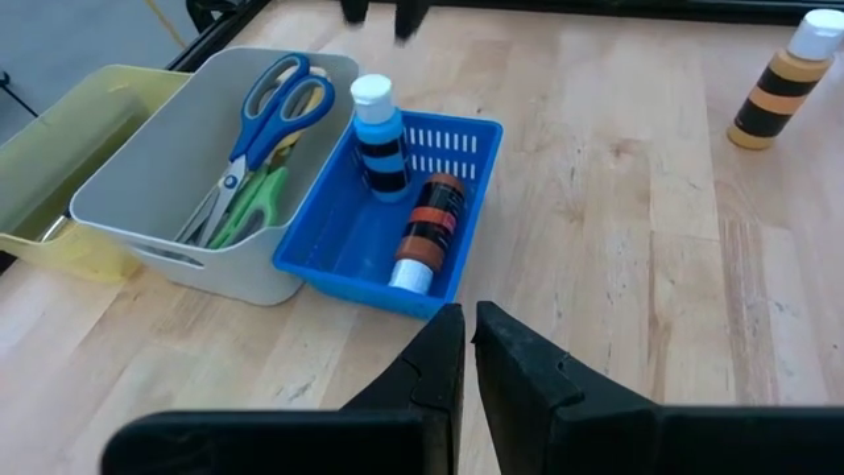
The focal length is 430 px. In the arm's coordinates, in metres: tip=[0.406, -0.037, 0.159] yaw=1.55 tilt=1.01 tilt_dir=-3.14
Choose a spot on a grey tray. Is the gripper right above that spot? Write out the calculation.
Grey tray: at (160, 198)
Going straight down, the gripper lands at: (456, 455)
Offset right in the image ≈ -0.220 m
Offset up in the image ≈ 0.172 m
Image right, in the arm's axes = (cos(yaw), sin(yaw)) = (cos(1.55), sin(1.55)) = (0.021, 1.000)
Image up, in the arm's axes = (-sin(yaw), cos(yaw)) = (-1.000, 0.021)
Move = offset right · image right + offset up · image up = -0.220 · (0.021, 1.000) + 0.172 · (-1.000, 0.021) = (-0.177, -0.216) m
Goal = tip + move = (0.406, -0.037) + (-0.177, -0.216) = (0.229, -0.253) m
Distance to move = √((-0.177)² + (-0.216)²) = 0.279 m
Lined up (within 0.02 m)? 0.279 ≥ 0.02, so no
